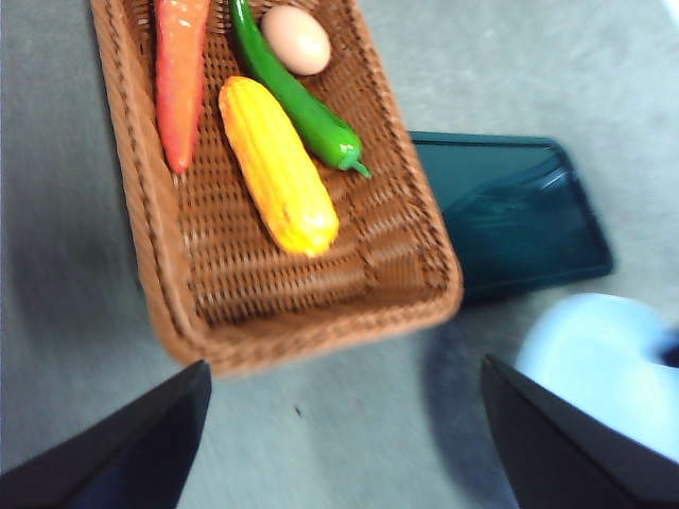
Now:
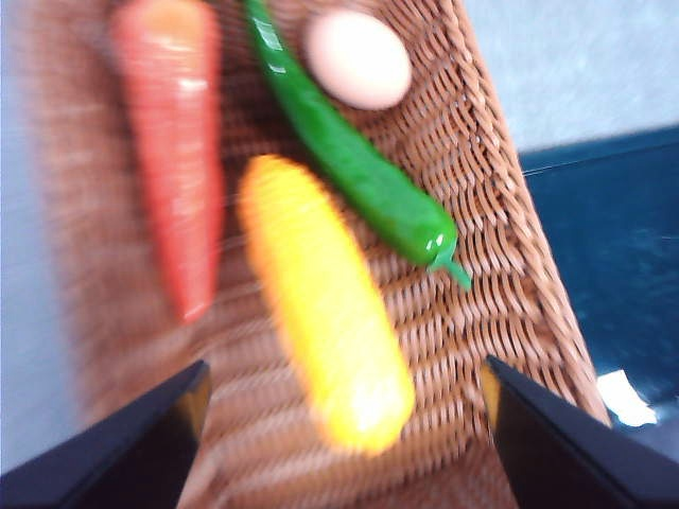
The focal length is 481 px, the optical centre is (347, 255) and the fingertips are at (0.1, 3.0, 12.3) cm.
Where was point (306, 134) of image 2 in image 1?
[264, 75]
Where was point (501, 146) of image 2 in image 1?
[386, 95]
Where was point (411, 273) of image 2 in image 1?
[329, 182]
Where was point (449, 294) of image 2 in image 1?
[353, 195]
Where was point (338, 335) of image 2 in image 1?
[292, 173]
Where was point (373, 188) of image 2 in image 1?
[307, 112]
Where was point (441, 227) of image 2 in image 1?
[351, 139]
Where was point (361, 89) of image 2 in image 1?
[300, 57]
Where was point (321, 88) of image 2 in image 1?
[274, 55]
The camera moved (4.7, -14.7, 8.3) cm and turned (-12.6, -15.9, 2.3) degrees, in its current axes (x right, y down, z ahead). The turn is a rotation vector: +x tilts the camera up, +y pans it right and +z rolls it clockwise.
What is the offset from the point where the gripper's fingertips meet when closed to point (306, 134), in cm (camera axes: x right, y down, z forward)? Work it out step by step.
Match in image 1: (264, 75)
Lens distortion: small
Corrected for the turn = (264, 75) rotated by (12.6, 15.9, -2.3) degrees = (387, -55)
Disparity in y = -55 - 134 = -189 px
Pixels from centre = -55 - 255 = -310 px
Depth = (focal length * move down - pixels from centre * move ahead) / disparity = (481 * (-14.7) - (-310) * 8.3) / (-189) = (-7070.7 - (-2573)) / (-189) = -4497.7 / (-189) = 23.8 cm
Right of the camera = (x - centre x) * depth / focal length = (306 - 347) * 23.8 / 481 = -2.0 cm
Down from the camera = (y - centre y) * depth / focal length = (134 - 255) * 23.8 / 481 = -6.0 cm
Offset = (right, down, depth) - fingertips = (-2.0, -6.0, 23.8) - (0.1, 3.0, 12.3) = (-2.1, -9.0, 11.5) cm
Is that point where the fingertips would close? no
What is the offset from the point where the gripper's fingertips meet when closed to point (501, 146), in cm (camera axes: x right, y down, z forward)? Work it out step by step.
Match in image 1: (386, 95)
Lens distortion: small
Corrected for the turn = (386, 95) rotated by (12.6, 15.9, -2.3) degrees = (530, -55)
Disparity in y = -55 - 146 = -201 px
Pixels from centre = -55 - 255 = -310 px
Depth = (focal length * move down - pixels from centre * move ahead) / disparity = (481 * (-14.7) - (-310) * 8.3) / (-201) = (-7070.7 - (-2573)) / (-201) = -4497.7 / (-201) = 22.4 cm
Right of the camera = (x - centre x) * depth / focal length = (501 - 347) * 22.4 / 481 = 7.2 cm
Down from the camera = (y - centre y) * depth / focal length = (146 - 255) * 22.4 / 481 = -5.1 cm
Offset = (right, down, depth) - fingertips = (7.2, -5.1, 22.4) - (0.1, 3.0, 12.3) = (7.1, -8.1, 10.1) cm
Is that point where the fingertips would close? no
